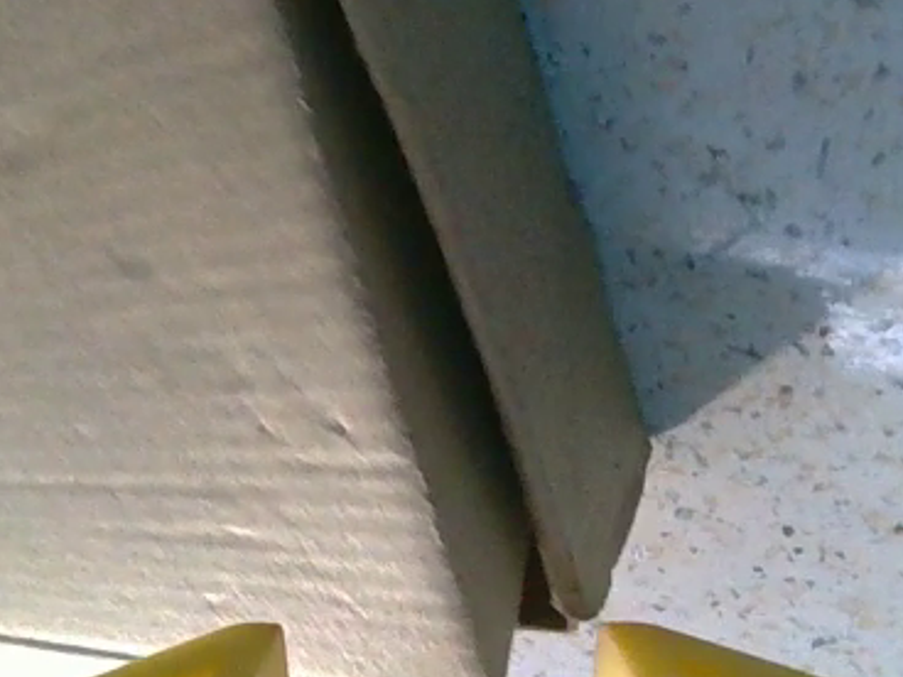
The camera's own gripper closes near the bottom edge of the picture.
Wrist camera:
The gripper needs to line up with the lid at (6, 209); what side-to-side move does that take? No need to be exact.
6 centimeters to the left
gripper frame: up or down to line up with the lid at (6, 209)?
up
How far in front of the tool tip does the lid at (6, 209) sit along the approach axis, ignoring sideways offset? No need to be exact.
5 centimeters
